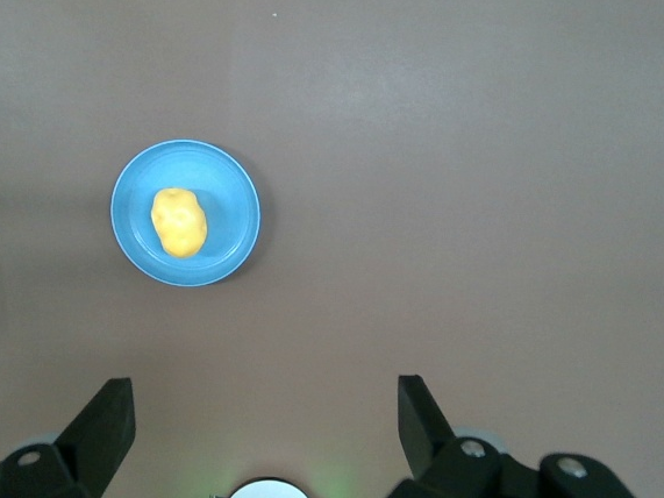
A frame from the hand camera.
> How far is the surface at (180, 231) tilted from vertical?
81°.
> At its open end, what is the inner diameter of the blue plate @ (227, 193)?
0.184 meters.
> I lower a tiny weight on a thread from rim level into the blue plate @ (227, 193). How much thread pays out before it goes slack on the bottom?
0.015 meters.
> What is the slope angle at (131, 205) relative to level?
18°.
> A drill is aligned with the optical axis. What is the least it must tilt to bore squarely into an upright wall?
75°.
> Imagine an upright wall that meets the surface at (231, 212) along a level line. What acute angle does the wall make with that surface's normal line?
7°.
